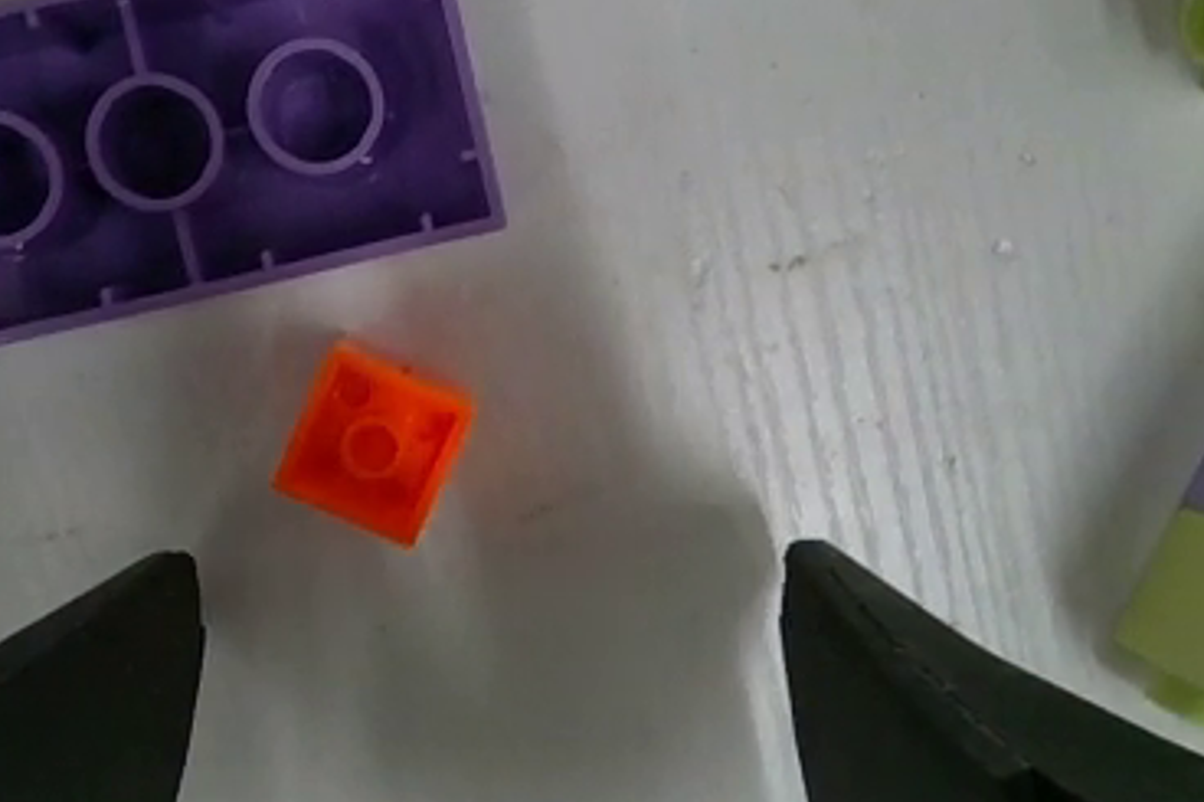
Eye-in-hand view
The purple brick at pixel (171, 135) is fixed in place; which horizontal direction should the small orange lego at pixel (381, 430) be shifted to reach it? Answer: left
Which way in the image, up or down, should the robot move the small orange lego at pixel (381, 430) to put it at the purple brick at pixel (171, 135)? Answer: up
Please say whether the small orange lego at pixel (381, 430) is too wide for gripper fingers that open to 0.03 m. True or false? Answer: false
